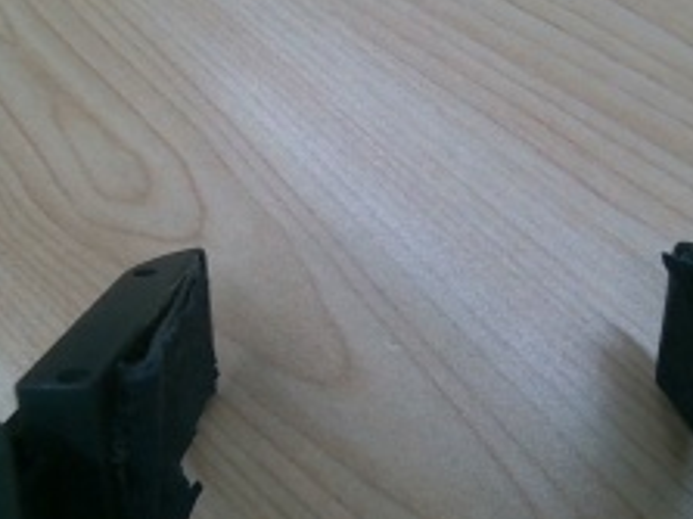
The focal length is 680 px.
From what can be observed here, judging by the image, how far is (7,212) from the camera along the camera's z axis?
0.124m

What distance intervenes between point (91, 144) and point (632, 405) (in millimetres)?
106

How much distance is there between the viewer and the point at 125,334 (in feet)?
0.231

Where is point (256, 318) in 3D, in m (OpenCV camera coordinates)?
(-0.015, 0.010, 0.111)

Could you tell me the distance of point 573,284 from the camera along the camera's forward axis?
111 mm

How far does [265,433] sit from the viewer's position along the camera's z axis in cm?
10.2

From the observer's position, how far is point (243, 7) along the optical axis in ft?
0.482

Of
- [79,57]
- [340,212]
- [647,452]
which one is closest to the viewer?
[647,452]

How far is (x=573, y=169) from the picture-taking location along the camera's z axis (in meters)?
0.122

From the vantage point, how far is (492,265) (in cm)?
11.4

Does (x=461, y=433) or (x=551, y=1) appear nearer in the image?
(x=461, y=433)

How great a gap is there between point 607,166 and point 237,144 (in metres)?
0.069

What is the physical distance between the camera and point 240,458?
0.331 feet

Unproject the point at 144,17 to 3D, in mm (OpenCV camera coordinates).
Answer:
(-43, -52, 147)

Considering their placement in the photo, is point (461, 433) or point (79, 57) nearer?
point (461, 433)

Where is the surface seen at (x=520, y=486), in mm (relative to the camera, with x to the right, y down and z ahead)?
(25, 33, 97)

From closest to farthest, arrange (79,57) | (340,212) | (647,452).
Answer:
(647,452) → (340,212) → (79,57)

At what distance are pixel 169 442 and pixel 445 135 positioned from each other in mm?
79

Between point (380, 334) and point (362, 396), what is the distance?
11 millimetres

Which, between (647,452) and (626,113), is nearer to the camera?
(647,452)

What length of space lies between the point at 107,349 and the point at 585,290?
0.251 feet

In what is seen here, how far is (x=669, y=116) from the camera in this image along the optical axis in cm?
12.7
